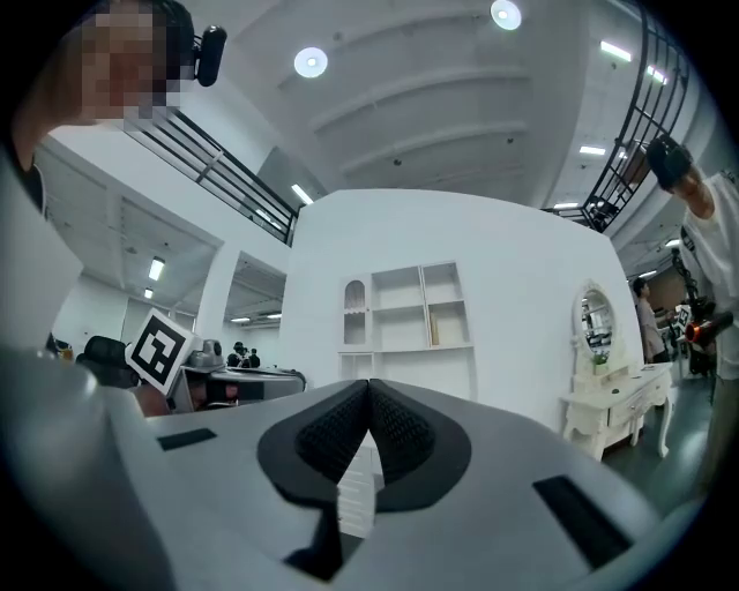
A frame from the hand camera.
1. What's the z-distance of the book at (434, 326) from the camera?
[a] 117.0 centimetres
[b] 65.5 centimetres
[a] 117.0 centimetres
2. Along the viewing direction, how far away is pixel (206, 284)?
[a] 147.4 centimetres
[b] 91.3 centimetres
[a] 147.4 centimetres
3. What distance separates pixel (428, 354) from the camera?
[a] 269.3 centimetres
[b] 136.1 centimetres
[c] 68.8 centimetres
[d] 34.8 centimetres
[b] 136.1 centimetres
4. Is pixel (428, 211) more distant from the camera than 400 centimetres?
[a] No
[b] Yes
[a] No
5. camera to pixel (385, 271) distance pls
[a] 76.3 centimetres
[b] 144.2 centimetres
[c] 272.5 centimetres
[b] 144.2 centimetres
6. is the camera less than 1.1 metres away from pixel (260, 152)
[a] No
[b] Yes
[a] No
